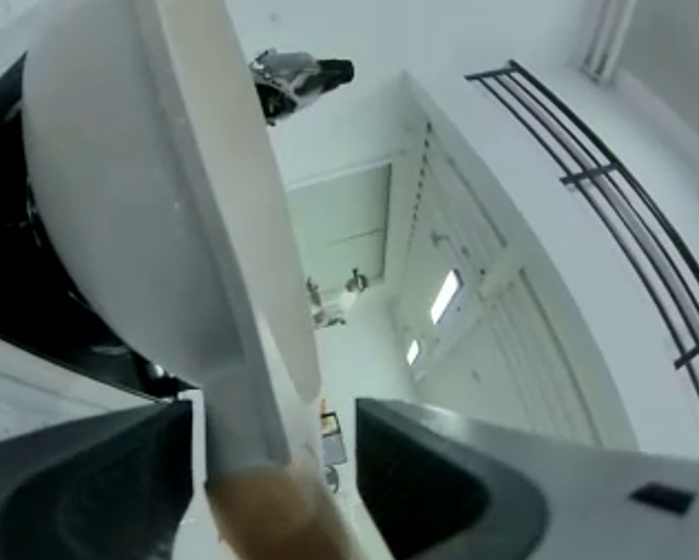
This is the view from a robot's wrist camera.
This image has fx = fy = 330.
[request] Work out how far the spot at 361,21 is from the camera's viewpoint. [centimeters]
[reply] 228.3 centimeters.
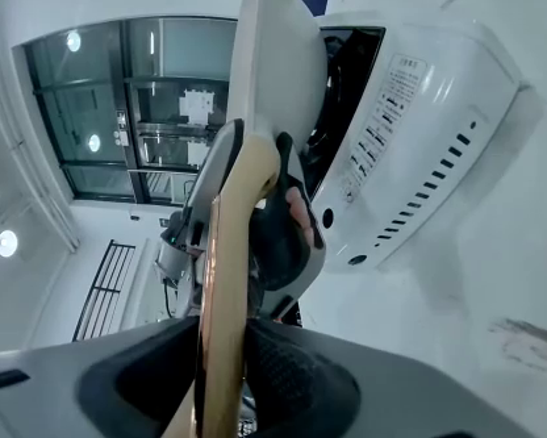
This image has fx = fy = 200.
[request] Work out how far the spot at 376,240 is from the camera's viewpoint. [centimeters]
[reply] 19.7 centimeters.
